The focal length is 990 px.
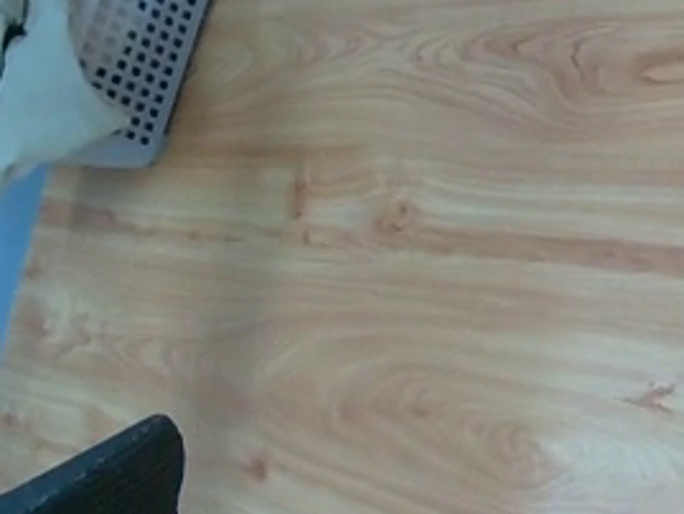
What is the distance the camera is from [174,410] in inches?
26.32

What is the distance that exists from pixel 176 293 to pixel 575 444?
1.116 ft

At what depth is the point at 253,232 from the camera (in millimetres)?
653

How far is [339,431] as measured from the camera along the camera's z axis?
556 millimetres

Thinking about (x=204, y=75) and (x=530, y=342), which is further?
(x=204, y=75)

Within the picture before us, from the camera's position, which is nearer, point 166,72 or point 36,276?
point 166,72

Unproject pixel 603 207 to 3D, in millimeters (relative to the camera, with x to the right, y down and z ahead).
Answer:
(126, -24, 465)

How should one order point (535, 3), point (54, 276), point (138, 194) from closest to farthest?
1. point (535, 3)
2. point (138, 194)
3. point (54, 276)

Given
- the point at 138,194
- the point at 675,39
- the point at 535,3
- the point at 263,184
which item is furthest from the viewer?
the point at 138,194

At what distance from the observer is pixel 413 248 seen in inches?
21.60

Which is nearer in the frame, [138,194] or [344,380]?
[344,380]

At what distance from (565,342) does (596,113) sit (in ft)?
0.38

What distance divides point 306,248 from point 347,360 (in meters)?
0.08

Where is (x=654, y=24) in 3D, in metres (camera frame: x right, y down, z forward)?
(0.152, -0.114, 0.469)

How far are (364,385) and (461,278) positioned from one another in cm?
8.4

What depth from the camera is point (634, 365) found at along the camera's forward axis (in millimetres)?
433

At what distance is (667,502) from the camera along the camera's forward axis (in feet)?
1.33

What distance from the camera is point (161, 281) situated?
714mm

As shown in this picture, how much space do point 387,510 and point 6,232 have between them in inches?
20.56

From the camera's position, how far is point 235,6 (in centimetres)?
73.0

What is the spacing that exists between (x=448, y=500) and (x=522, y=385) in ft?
0.23

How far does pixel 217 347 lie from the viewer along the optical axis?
652 mm

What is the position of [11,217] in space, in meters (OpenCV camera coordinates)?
(-0.284, -0.033, 0.909)
